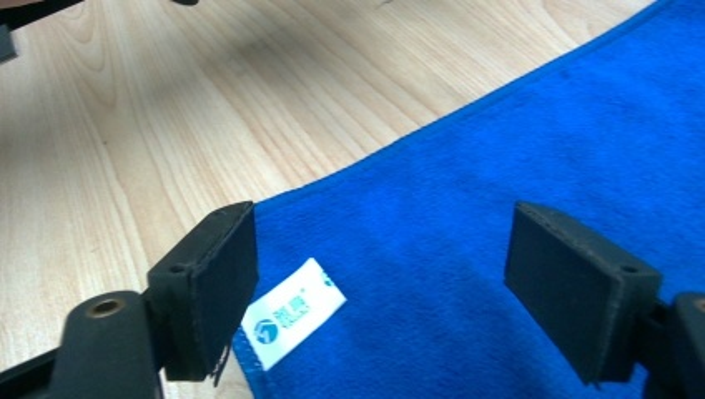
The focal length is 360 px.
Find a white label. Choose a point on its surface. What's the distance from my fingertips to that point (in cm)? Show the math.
Where the fingertips would meet: at (380, 220), depth ≈ 11.2 cm
White label: at (291, 311), depth ≈ 13.1 cm
Forward = object depth − fingertip depth = 13.1 − 11.2 = 1.9 cm
Right of the fingertips ≈ -3.1 cm
Down from the fingertips ≈ 3.4 cm
Total distance = √(forward² + right² + down²) = √(1.9² + (-3.1)² + 3.4²) = 5.0 cm
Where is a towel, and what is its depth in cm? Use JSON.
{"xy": [579, 142], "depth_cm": 15.2}
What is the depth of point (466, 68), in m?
0.185
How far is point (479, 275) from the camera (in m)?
0.129
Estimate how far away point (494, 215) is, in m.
0.140
